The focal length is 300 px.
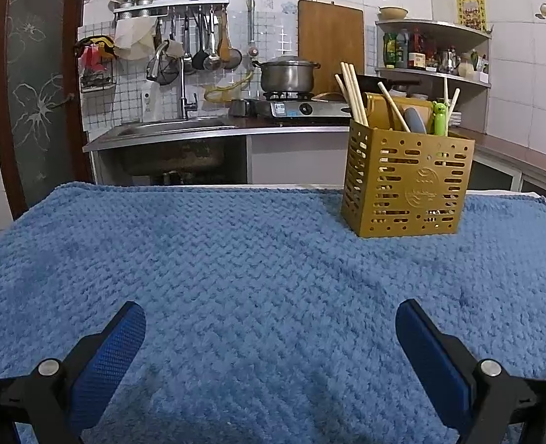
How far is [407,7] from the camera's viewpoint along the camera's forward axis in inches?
61.68

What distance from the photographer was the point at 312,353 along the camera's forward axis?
0.652ft

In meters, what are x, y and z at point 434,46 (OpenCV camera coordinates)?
(1.040, -1.119, 1.514)

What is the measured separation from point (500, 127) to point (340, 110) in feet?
3.560

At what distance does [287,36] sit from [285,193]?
1.416 meters

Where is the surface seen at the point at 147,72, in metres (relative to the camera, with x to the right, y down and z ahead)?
(-0.527, -0.630, 1.102)

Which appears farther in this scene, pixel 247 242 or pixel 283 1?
pixel 283 1

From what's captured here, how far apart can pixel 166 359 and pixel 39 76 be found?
5.971 feet

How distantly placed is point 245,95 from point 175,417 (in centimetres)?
160.5

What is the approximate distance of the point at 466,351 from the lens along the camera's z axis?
0.069 meters

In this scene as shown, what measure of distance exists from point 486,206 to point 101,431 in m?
0.595

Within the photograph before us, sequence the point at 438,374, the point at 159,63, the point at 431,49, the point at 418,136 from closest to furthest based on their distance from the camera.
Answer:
the point at 438,374
the point at 418,136
the point at 159,63
the point at 431,49

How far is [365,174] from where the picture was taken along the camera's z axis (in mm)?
324

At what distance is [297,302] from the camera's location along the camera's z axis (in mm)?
248

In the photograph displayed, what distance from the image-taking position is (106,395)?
0.071 m

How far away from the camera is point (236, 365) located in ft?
0.619

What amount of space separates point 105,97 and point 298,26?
3.717 feet

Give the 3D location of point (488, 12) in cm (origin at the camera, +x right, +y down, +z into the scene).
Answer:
(133.2, -127.6, 116.8)

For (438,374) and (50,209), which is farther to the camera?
(50,209)

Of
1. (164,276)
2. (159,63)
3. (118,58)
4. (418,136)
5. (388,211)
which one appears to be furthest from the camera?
(118,58)

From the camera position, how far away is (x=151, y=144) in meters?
1.068

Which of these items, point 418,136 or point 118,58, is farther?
point 118,58

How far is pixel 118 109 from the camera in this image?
1401mm
